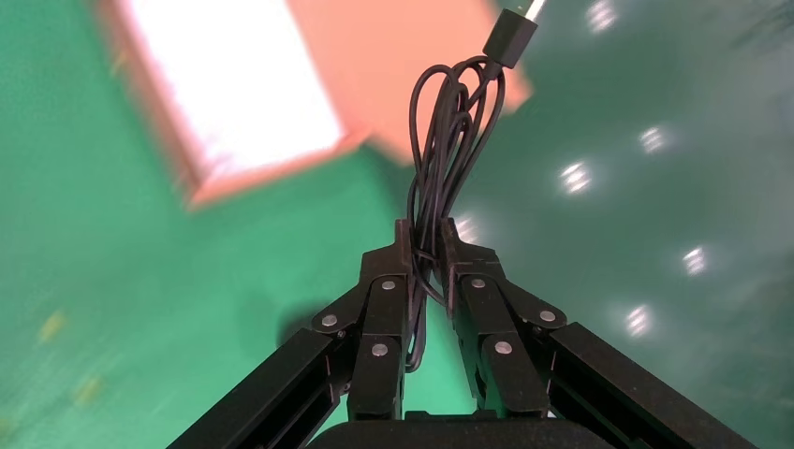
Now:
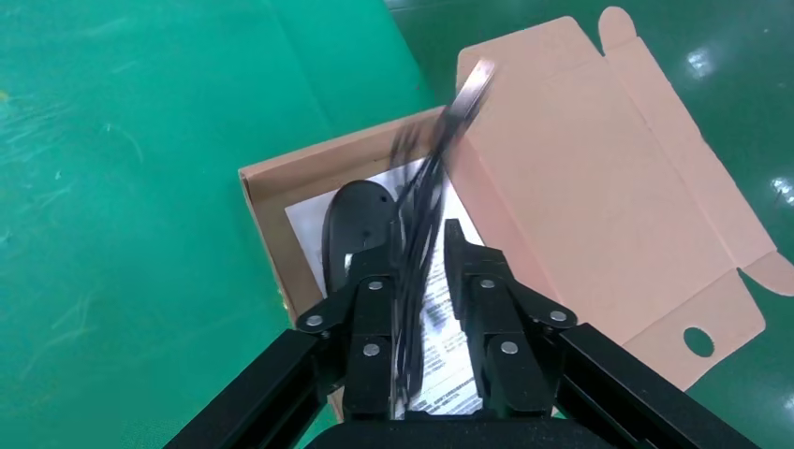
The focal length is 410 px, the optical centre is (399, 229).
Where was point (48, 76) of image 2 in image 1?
out of view
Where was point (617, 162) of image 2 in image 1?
out of view
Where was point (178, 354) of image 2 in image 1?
[17, 58]
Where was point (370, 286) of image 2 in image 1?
on the gripper
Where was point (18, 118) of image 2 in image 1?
out of view
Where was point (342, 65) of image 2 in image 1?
out of view
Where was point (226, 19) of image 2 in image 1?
out of view
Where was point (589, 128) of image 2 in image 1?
out of view
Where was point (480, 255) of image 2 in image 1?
on the gripper
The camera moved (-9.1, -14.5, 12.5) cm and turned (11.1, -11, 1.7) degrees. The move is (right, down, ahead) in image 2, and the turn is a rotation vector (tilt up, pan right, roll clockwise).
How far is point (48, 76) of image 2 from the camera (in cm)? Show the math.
Same point in image 1: out of view, so can't triangulate
Depth by eye ~ 31.2 cm
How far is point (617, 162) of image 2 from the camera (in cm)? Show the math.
Same point in image 1: out of view, so can't triangulate
Depth by eye ~ 35.9 cm
